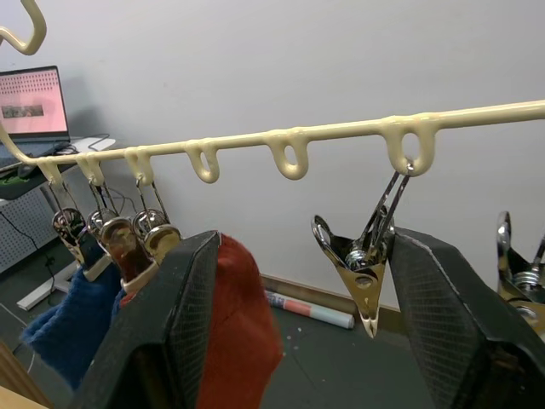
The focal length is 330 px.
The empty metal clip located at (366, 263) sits 105 millimeters from the camera.
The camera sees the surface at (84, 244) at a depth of 191 millimeters.
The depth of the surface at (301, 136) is 111 millimeters.
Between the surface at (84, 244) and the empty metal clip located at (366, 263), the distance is 163 millimeters.
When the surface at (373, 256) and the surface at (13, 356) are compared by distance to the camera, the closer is the surface at (373, 256).
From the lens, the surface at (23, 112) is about 1094 millimeters away.
